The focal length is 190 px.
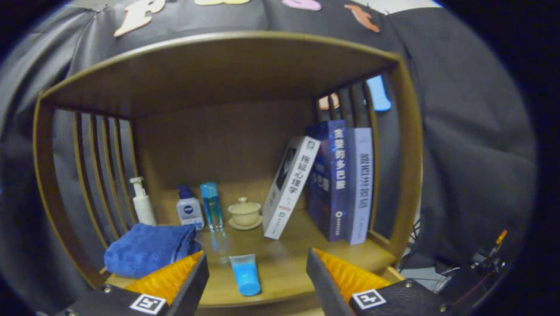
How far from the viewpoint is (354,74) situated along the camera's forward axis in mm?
312

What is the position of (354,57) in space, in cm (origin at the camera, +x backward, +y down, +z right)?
(-23.8, -17.4, 11.4)

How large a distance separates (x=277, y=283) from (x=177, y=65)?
15.34 inches

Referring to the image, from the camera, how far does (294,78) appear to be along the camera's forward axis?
34.0 cm

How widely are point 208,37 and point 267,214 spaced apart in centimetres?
41.4

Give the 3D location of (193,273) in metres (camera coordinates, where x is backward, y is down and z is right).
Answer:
(-0.091, 0.081, -0.052)

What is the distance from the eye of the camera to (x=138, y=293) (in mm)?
49

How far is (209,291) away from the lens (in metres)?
0.212

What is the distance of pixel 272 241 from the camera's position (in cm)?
37.3

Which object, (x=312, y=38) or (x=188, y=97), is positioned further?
(x=188, y=97)

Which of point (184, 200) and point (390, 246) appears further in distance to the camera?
point (184, 200)

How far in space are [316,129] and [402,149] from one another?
182 millimetres

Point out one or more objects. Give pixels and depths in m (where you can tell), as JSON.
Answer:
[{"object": "wooden cabinet", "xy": [229, 71], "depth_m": 0.275}, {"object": "blue tube", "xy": [245, 274], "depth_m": 0.232}, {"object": "white pump bottle", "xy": [142, 202], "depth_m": 0.366}, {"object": "tall clear blue bottle", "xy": [211, 206]}, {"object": "saucer", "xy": [254, 225], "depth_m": 0.434}, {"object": "countertop", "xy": [288, 265], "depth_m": 0.283}]

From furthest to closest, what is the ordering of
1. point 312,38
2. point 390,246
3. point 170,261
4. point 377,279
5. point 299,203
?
point 299,203, point 390,246, point 170,261, point 312,38, point 377,279

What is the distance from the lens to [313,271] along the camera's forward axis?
0.384 feet

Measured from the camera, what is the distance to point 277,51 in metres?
0.224

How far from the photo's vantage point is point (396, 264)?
0.806 feet

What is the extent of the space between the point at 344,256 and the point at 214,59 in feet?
1.353
